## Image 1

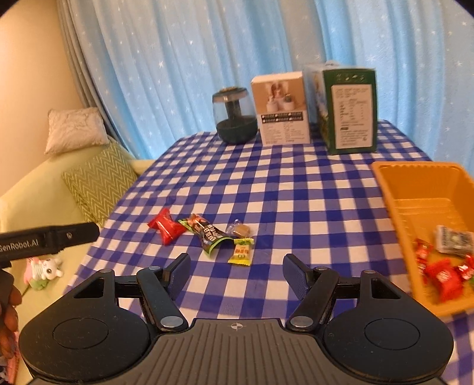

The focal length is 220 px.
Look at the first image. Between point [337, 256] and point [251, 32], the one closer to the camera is point [337, 256].
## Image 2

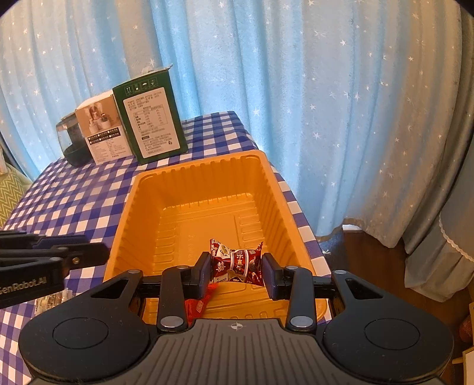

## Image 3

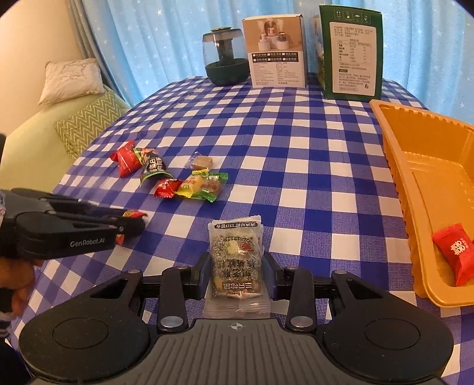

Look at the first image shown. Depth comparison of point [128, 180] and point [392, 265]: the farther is point [128, 180].
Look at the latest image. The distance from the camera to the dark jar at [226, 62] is 51.7 centimeters.
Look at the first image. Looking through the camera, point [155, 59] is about 85.3 centimeters away.
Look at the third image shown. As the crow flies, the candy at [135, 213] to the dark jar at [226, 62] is 50.2 centimeters.
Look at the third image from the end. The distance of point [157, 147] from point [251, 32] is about 90.8 centimeters.
